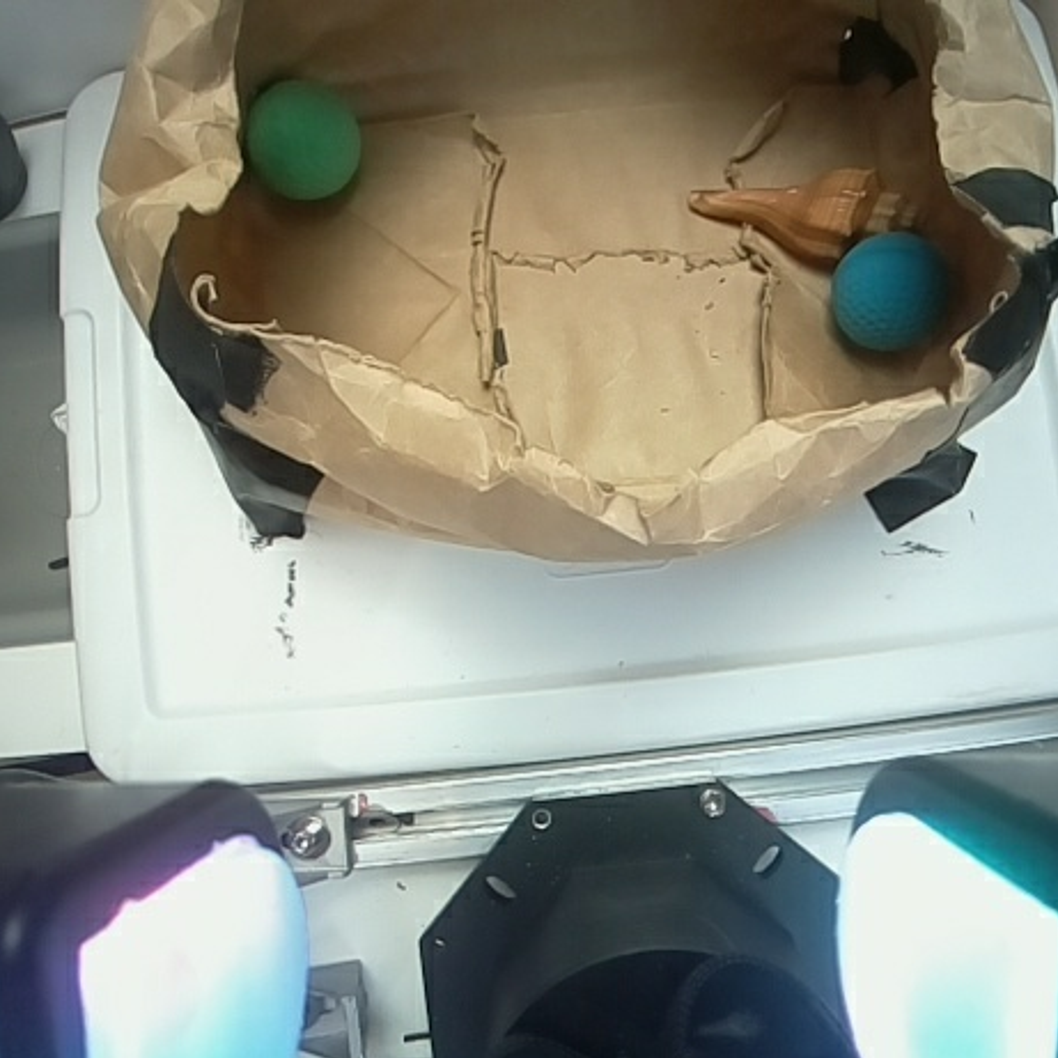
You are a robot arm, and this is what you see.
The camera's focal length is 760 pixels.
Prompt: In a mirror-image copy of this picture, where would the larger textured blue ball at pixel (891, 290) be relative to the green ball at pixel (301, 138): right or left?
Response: Left.

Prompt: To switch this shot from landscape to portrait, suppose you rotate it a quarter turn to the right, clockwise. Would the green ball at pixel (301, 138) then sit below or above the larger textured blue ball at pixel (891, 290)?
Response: Above.

